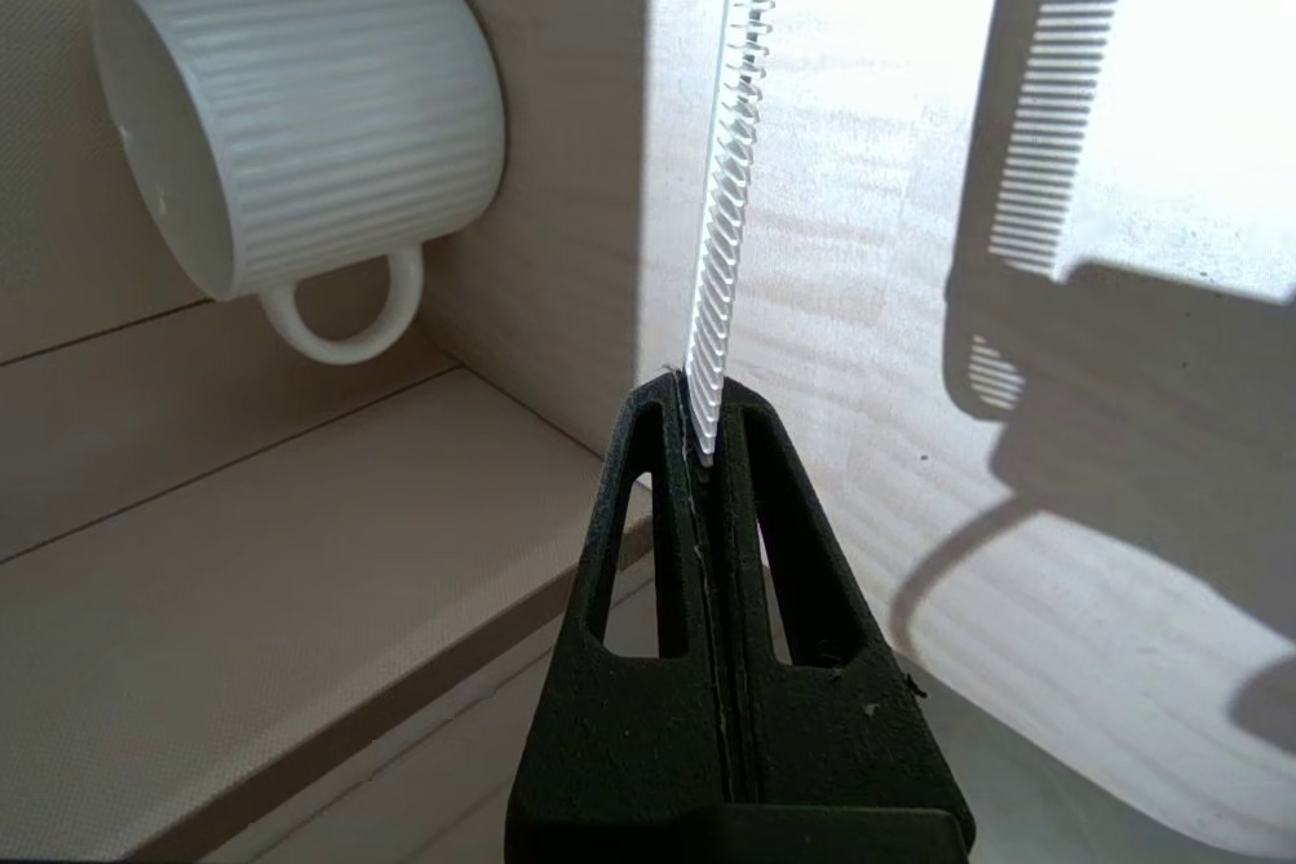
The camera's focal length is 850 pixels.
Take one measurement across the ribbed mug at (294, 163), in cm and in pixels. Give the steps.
True span ≈ 12.6 cm
Edge pixels: (131, 174), (505, 151)
Span in the image = sqrt((505 - 131)^2 + (174 - 151)^2) = 375 px
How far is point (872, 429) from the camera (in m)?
0.217
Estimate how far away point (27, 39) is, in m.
0.250
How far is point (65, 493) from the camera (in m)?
0.281
